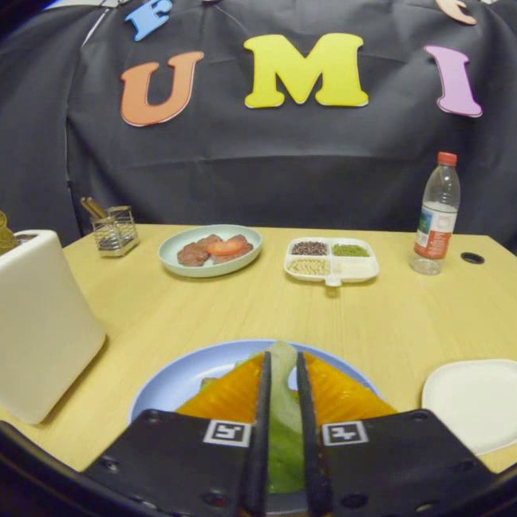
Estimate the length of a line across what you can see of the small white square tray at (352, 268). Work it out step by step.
Physical size: about 16.6 cm
Edges: (284, 260), (377, 263)
Apparent size = sqrt((377 - 284)^2 + (263 - 260)^2) = 93 px
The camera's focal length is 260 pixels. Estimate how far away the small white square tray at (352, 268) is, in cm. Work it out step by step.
Depth = focal length * physical size / apparent size = 260 * 16.6 / 93 = 46.4 cm
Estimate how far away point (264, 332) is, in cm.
29.2
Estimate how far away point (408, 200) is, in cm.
70.4
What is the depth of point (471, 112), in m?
0.55
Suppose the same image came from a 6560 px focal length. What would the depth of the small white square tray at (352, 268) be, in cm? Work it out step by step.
Depth = focal length * physical size / apparent size = 6560 * 16.6 / 93 = 1170.9 cm
